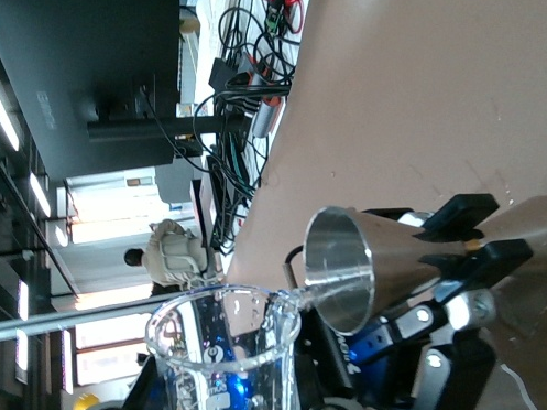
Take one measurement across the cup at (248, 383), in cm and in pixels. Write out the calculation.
True size: about 4.2 cm
Edge pixels: (165, 383), (295, 383)
Size in the image = 295 - 165 = 130 px
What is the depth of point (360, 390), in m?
0.229
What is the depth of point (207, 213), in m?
1.291
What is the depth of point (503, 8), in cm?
27.2
